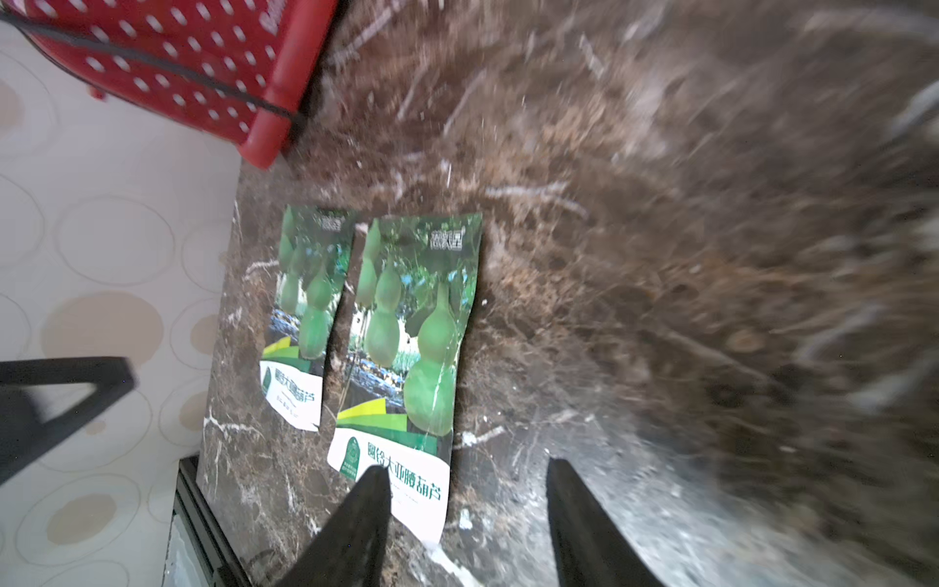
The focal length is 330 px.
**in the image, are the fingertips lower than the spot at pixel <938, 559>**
No.

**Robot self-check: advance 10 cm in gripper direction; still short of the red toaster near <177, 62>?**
Yes.

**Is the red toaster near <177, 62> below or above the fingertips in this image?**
Above.

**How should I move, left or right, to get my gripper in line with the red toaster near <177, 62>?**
Left.

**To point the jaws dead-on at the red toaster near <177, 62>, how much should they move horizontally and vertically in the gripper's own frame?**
23.3 cm to the left / 12.3 cm up.

